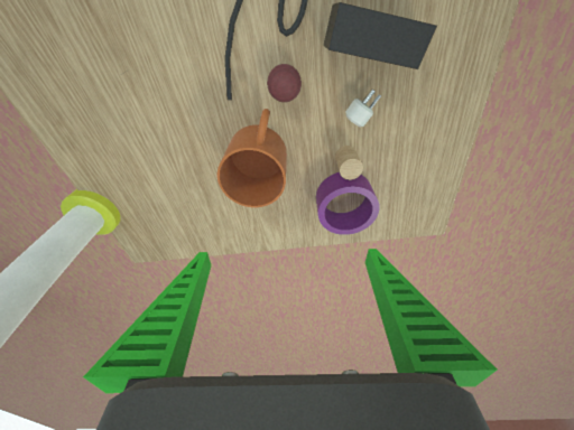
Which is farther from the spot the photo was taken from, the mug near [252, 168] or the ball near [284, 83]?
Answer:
Between the mug near [252, 168] and the ball near [284, 83], the object deeper in the scene is the mug.
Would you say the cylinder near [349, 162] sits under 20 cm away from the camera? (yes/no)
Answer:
No
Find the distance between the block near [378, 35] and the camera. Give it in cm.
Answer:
In camera coordinates, the block near [378, 35] has a depth of 25.3 cm.
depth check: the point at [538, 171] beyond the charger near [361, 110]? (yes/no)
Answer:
Yes
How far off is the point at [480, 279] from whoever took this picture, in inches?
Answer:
The point at [480, 279] appears at a camera distance of 61.4 in.
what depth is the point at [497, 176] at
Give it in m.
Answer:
The range from the camera to the point at [497, 176] is 1.118 m.
